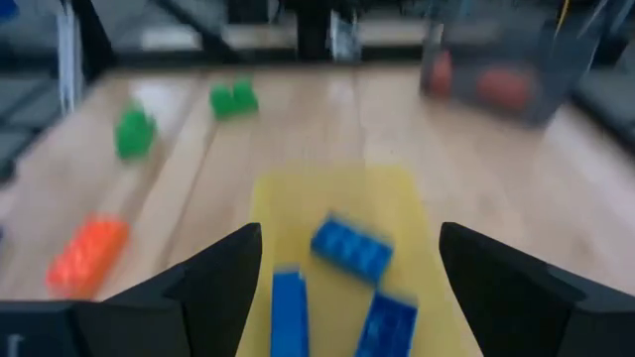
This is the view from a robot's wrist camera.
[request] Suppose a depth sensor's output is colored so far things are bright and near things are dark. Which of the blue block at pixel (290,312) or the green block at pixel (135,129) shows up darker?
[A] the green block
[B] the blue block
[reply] B
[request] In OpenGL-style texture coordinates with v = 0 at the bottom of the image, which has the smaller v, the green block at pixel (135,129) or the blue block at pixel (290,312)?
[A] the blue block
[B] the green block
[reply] A
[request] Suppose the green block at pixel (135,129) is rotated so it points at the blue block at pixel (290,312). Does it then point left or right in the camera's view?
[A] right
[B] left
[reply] A
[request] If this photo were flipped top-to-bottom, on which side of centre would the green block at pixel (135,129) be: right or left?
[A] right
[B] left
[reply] B
